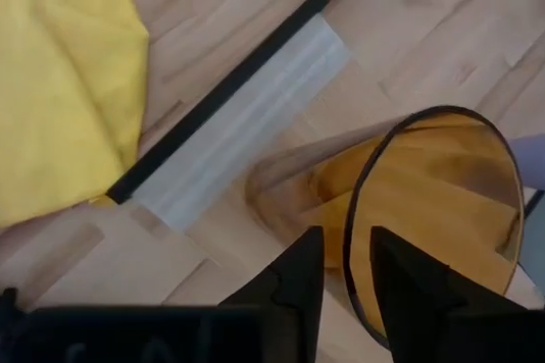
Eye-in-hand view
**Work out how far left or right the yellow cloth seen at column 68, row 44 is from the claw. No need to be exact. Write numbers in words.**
Two hundred fifty-one millimetres to the left

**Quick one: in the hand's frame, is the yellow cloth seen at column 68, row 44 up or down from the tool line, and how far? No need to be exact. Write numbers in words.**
Seventy-seven millimetres up

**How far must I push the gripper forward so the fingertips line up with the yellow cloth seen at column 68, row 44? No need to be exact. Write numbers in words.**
Two hundred forty-five millimetres

